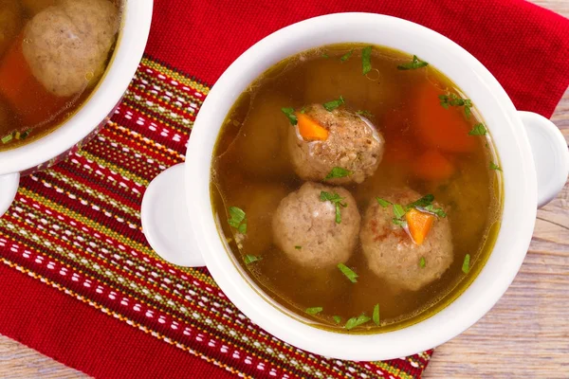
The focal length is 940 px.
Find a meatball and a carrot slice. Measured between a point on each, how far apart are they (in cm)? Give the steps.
Meatball: pixel (402, 247), depth ≈ 36.1 cm
Carrot slice: pixel (441, 123), depth ≈ 37.3 cm
Difference across the image ≈ 5.2 cm
Depth difference = 37.3 - 36.1 = 1.2 cm
Distance = sqrt(difference across the image^2 + depth difference^2) = sqrt(5.2^2 + 1.2^2) = 5.3 cm
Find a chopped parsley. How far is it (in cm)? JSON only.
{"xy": [456, 102], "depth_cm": 36.8}
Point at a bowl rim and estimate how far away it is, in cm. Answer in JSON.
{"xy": [495, 124], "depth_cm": 35.7}
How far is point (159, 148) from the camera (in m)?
0.407
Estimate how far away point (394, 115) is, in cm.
37.4
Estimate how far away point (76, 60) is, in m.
0.373
